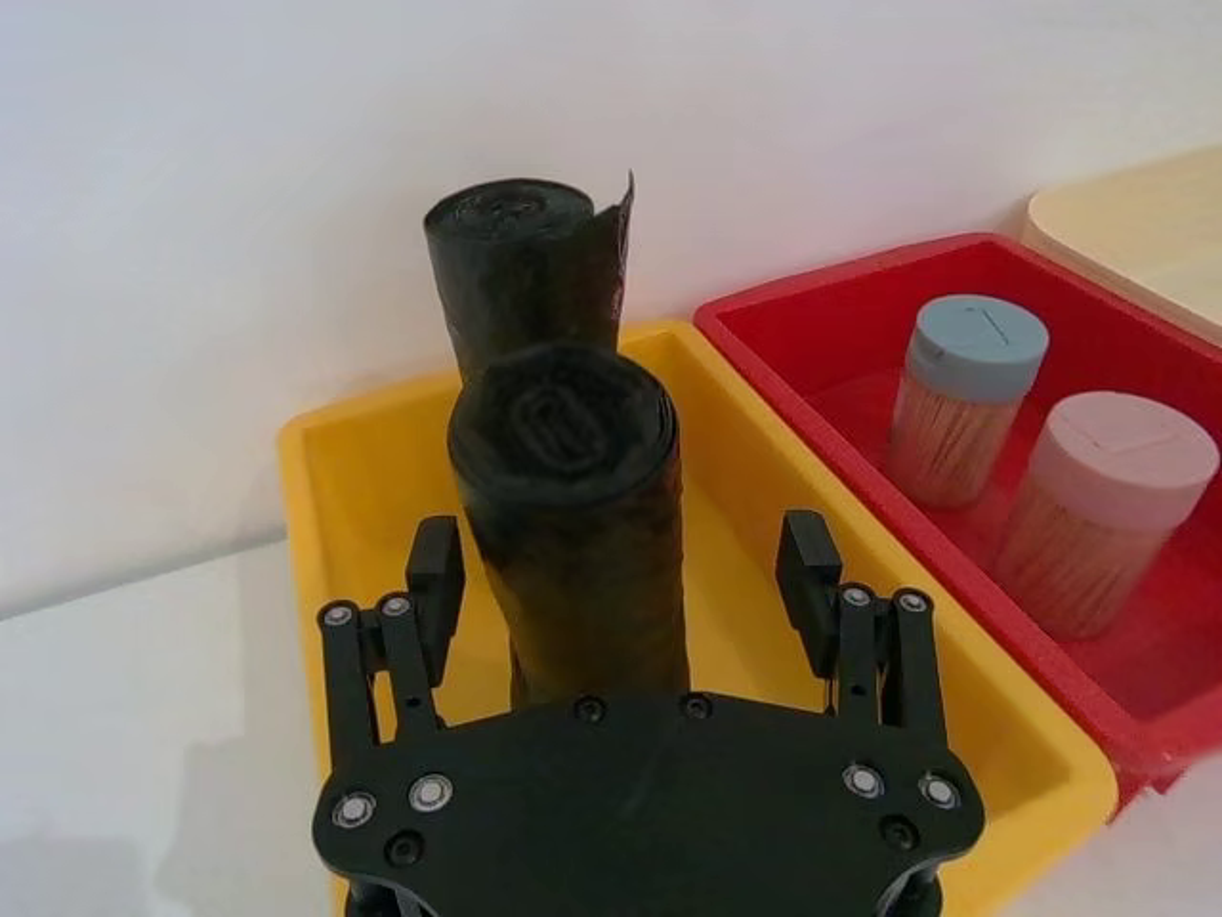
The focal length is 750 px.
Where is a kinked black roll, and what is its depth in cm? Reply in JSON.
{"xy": [527, 266], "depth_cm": 20.8}
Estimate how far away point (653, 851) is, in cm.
9.7
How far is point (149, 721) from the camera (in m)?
0.278
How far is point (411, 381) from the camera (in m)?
0.325
